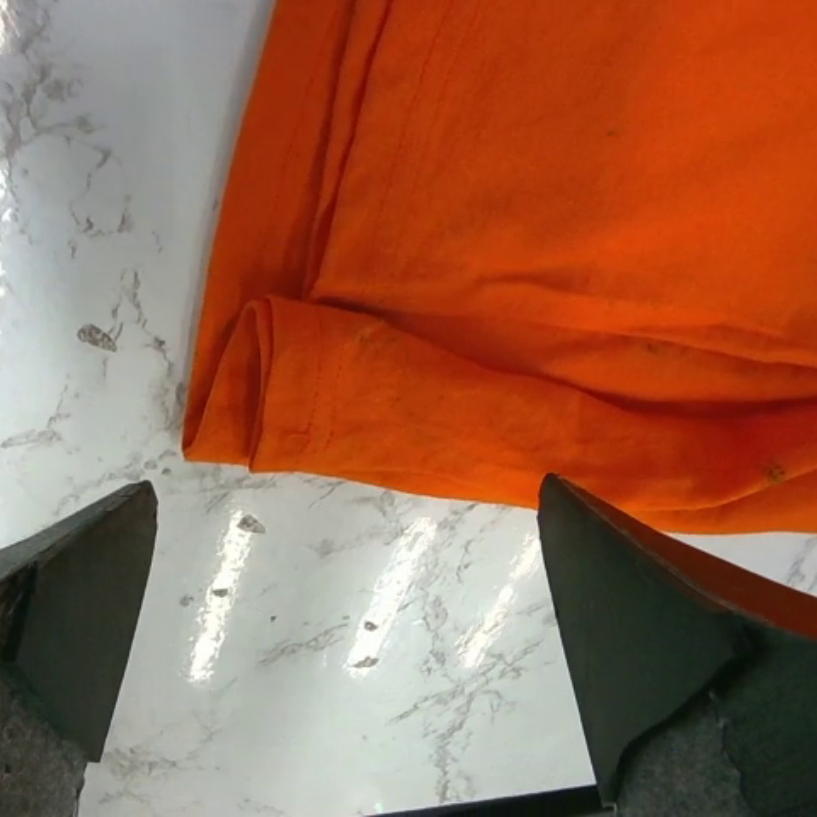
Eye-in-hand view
Which way should the camera turn, right or left, for the orange cloth at 537,237 to still be visible after whatever is at the centre of the current view has left the frame? right
To tap the marble at 14,160 on the edge nearest to the gripper, which edge should the gripper aim for, left or right as seen by the camera? right
